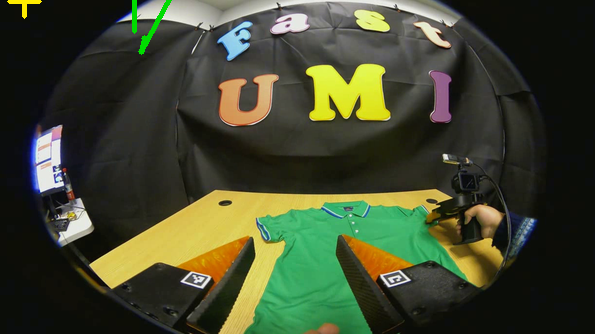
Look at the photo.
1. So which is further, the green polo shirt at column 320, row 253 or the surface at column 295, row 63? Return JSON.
{"estimate": "surface at column 295, row 63"}
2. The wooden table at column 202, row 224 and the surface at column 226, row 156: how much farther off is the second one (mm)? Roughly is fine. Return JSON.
{"estimate_mm": 320}
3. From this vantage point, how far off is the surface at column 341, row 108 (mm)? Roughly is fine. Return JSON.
{"estimate_mm": 566}
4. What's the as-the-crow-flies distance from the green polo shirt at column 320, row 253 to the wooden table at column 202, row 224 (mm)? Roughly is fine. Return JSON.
{"estimate_mm": 334}
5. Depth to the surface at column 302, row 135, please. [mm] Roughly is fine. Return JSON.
{"estimate_mm": 610}
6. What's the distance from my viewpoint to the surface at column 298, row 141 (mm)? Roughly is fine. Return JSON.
{"estimate_mm": 614}
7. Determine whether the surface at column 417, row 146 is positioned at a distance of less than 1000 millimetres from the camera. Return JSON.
{"estimate": true}
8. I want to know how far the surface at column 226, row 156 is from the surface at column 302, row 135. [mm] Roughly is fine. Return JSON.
{"estimate_mm": 371}
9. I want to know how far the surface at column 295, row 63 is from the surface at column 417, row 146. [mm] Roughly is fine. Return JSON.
{"estimate_mm": 693}
